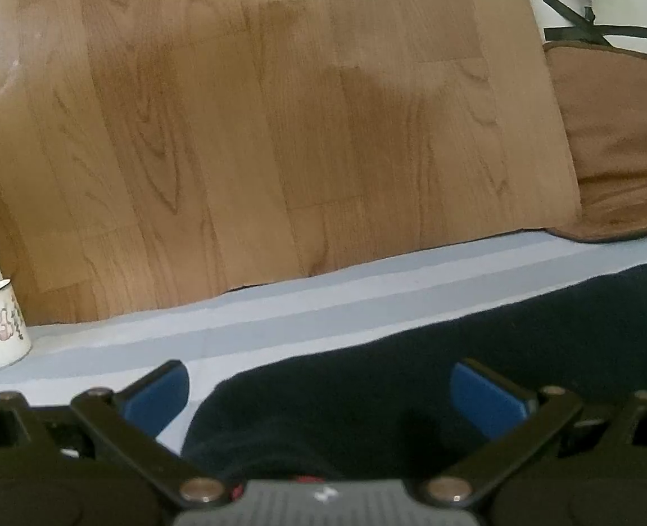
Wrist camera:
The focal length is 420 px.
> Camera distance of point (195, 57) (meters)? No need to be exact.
0.39
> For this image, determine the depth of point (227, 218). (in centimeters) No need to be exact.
46
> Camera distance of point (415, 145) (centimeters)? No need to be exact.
45
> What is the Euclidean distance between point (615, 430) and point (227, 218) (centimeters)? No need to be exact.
43
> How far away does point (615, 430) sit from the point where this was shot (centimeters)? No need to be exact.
7
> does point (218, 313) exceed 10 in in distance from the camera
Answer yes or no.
Yes
